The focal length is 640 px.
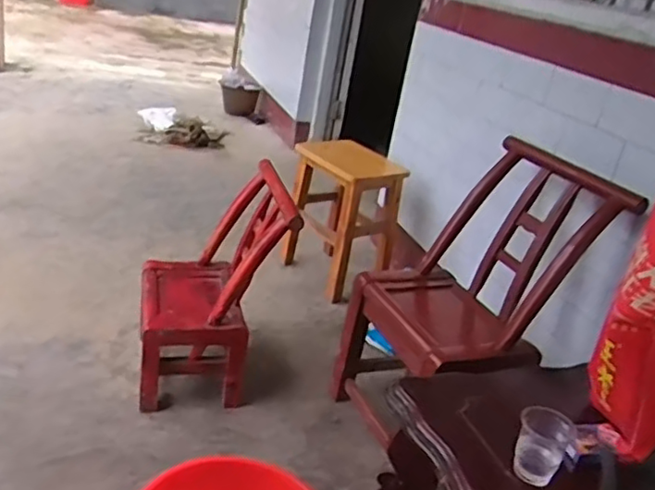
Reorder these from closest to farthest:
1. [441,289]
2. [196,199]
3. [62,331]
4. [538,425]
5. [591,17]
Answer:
[538,425], [591,17], [441,289], [62,331], [196,199]

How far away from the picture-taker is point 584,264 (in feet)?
4.208

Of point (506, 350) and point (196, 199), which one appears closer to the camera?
point (506, 350)

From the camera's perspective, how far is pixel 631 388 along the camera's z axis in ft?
2.683

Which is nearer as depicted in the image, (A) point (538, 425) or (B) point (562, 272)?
(A) point (538, 425)

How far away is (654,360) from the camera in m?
0.778

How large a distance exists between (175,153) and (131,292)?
951 mm

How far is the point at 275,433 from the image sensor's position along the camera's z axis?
1.461 m

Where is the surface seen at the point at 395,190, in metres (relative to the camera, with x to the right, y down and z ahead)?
(0.195, -0.156, 1.848)

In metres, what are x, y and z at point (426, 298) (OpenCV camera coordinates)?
(0.221, 0.120, 1.449)

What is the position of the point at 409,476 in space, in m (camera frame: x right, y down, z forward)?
(0.127, 0.359, 1.001)

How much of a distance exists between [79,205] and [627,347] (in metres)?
1.885

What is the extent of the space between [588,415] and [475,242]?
610 millimetres

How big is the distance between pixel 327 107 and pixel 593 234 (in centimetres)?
190.5

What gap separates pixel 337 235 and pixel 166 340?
651 millimetres

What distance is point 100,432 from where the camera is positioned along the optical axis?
1.414 meters

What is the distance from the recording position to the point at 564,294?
4.442ft

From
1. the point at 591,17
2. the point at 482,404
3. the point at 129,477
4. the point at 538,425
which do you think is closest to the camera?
the point at 538,425

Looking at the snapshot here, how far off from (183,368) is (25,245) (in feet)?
2.681

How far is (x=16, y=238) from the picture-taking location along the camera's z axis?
80.08 inches

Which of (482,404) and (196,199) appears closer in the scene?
(482,404)

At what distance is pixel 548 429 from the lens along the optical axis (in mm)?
820

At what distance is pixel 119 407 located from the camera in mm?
1480
